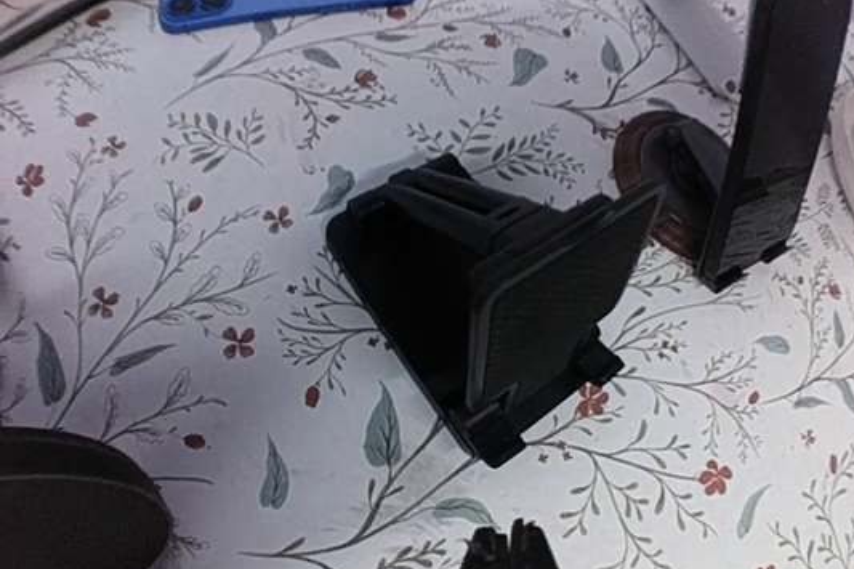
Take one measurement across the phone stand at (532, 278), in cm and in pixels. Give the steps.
Actual size ≈ 11.0 cm
Opposite edges: (447, 154), (603, 381)
Apparent size = √((603 − 447)² + (381 − 154)²) = 275 px
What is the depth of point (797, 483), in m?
0.242
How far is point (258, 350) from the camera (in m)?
0.194
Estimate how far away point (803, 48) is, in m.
0.189
